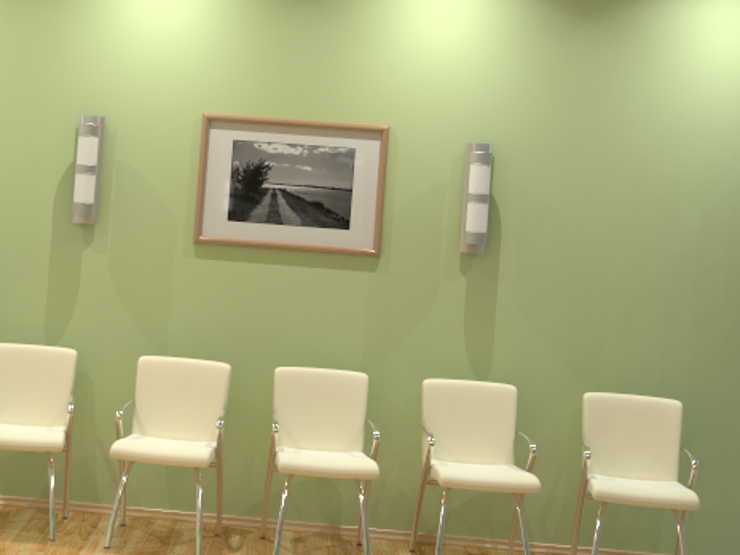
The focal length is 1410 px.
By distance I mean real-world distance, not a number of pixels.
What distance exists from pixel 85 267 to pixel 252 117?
1.21 metres

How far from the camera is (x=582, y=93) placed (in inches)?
300

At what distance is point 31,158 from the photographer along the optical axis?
7458 millimetres

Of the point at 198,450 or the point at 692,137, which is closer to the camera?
the point at 198,450

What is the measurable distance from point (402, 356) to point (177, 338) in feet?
3.93

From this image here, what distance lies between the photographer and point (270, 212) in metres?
7.54

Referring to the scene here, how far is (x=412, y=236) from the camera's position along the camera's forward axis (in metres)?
7.60

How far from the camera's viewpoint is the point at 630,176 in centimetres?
764

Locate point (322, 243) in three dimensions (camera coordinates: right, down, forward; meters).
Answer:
(-0.25, -0.18, 7.57)

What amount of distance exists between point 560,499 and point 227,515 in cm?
175

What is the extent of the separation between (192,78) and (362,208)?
1145mm

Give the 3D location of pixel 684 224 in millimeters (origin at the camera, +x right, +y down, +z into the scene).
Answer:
(1638, -289, 7670)

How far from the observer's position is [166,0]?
7460 millimetres

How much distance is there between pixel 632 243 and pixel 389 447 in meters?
1.67

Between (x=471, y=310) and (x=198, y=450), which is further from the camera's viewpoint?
(x=471, y=310)

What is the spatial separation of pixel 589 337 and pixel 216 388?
1.98 metres

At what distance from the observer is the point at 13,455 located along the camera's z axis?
7.53 m

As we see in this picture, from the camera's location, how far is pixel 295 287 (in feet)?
24.8

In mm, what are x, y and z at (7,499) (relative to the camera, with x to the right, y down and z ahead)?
(-1942, 1197, 7525)

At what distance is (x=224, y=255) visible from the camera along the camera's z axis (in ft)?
24.7
